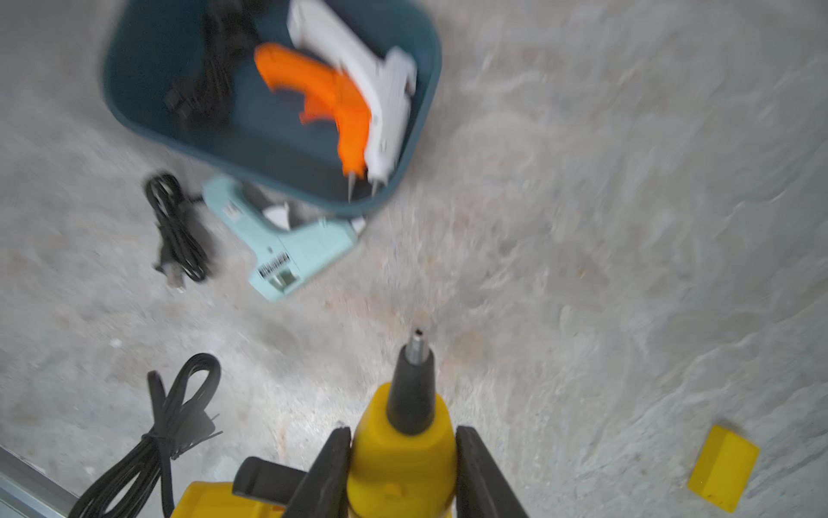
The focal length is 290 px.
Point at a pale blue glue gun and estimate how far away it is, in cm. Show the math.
Position in the image: (294, 254)
Edges: (258, 290), (284, 205)
Size in the image = sqrt((284 - 258)^2 + (290 - 205)^2) = 89 px
True size: about 7.5 cm
Distance from the camera = focal length * true size / size in the image = 290 * 7.5 / 89 = 24.4 cm
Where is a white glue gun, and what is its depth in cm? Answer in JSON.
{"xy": [384, 80], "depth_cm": 23.7}
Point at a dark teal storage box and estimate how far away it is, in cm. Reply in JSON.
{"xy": [280, 153], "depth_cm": 28.5}
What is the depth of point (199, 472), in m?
0.27
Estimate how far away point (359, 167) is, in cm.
26.1
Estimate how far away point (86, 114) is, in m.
0.29
